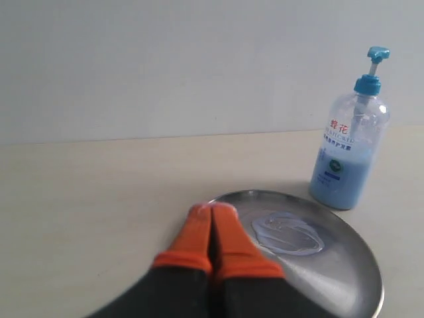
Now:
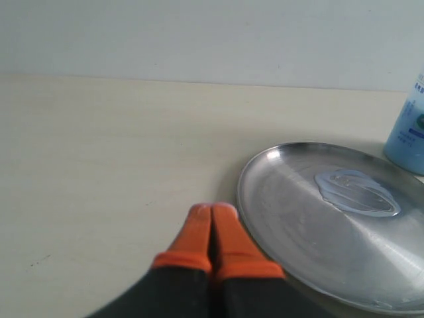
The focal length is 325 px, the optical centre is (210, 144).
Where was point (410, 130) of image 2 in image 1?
[325, 172]
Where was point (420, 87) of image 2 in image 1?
[327, 137]
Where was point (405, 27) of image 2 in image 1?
[316, 77]
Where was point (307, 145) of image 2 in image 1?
[243, 193]
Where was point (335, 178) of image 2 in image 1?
[269, 222]
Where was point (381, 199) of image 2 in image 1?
[307, 237]
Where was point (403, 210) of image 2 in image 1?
[326, 245]
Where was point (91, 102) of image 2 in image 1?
[35, 171]
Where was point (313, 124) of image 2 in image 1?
[248, 170]
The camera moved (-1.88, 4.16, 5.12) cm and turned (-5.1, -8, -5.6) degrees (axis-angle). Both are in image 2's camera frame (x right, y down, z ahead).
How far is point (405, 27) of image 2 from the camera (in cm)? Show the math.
In image 1: (316, 77)
Lens distortion: small
Without the rotation = (316, 77) rotated by (5.1, 8, 5.6) degrees = (380, 55)
Shift in y = 55 - 27 = 28 px
Pixels from centre = 55 - 144 = -89 px
Depth = (focal length · move down - pixels from centre · move ahead) / shift = (325 · 4.16 - (-89) · 5.12) / 28 = (1352 - (-455.68)) / 28 = 1807.68 / 28 = 64.6 cm
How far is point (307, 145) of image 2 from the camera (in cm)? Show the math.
In image 1: (243, 193)
Lens distortion: small
Without the rotation = (243, 193) rotated by (5.1, 8, 5.6) degrees = (286, 170)
Shift in y = 170 - 145 = 25 px
Pixels from centre = 170 - 144 = 26 px
Depth = (focal length · move down - pixels from centre · move ahead) / shift = (325 · 4.16 - 26 · 5.12) / 25 = (1352 - 133.12) / 25 = 1218.88 / 25 = 48.8 cm
